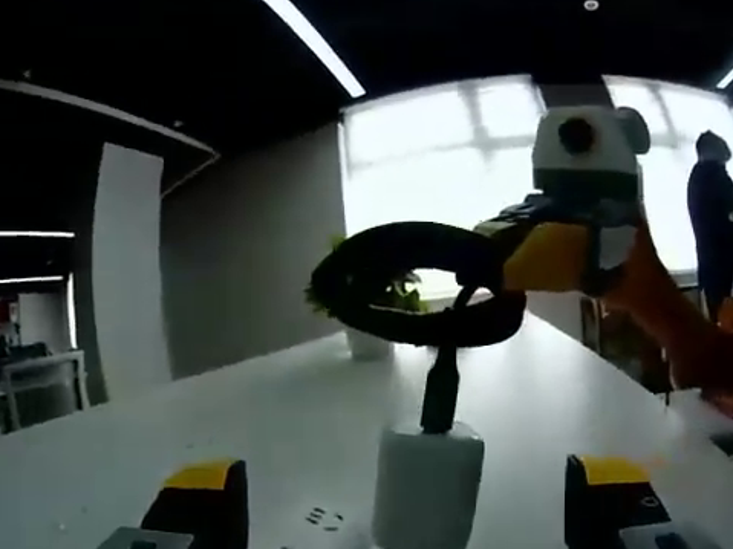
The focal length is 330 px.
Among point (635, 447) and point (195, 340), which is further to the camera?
point (195, 340)

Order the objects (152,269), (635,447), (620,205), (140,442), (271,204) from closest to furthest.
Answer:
1. (620,205)
2. (635,447)
3. (140,442)
4. (152,269)
5. (271,204)

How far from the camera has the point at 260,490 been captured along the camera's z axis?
25.0 cm

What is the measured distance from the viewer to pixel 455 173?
7.569ft

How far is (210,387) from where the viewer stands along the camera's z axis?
30.10 inches

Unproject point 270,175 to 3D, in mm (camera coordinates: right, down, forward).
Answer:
(-904, -936, 2835)

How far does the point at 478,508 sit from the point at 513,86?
9.396 ft

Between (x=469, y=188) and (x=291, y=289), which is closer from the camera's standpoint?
(x=469, y=188)

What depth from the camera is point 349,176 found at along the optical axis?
262.2 cm

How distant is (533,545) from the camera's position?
0.128m

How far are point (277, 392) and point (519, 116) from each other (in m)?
2.534

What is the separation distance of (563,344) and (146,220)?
3.000m

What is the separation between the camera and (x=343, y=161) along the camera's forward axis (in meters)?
2.592

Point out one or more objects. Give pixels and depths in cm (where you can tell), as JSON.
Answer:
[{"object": "white charger", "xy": [427, 490], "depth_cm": 7.3}, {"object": "white desk", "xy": [124, 464]}, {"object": "coiled black cable", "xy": [413, 288]}, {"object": "person", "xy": [718, 219]}, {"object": "potted plant", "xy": [371, 346]}]

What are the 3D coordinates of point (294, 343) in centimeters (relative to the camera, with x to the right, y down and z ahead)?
(-61.1, 56.6, 263.8)

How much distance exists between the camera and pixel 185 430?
431 mm

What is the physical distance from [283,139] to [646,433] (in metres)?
3.166

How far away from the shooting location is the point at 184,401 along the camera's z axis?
0.635m
